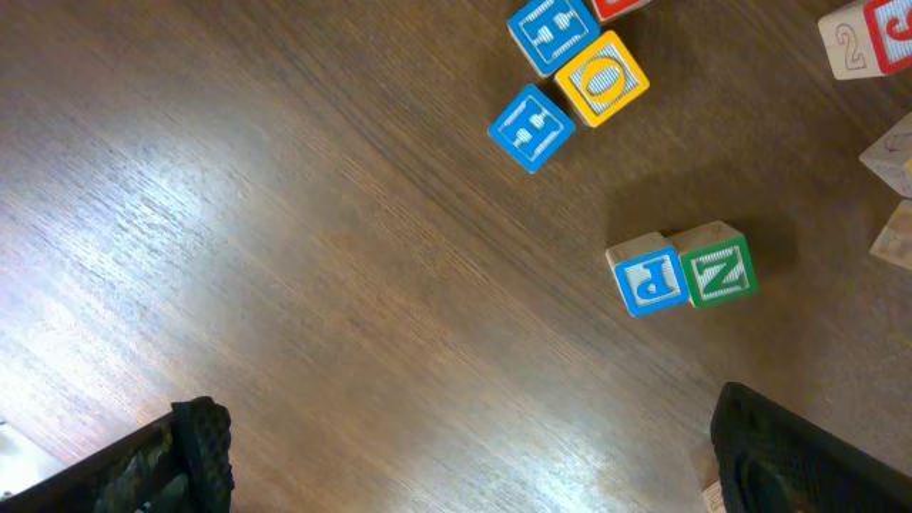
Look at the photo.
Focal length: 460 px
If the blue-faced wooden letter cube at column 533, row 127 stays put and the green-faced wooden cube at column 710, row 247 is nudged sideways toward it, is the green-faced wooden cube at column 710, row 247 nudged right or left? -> left
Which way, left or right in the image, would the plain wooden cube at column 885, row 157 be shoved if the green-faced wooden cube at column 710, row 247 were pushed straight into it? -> right
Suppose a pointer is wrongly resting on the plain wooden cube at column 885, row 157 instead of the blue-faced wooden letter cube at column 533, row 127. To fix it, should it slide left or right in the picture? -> left
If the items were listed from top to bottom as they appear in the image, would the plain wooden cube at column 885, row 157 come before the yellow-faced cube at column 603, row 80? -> no
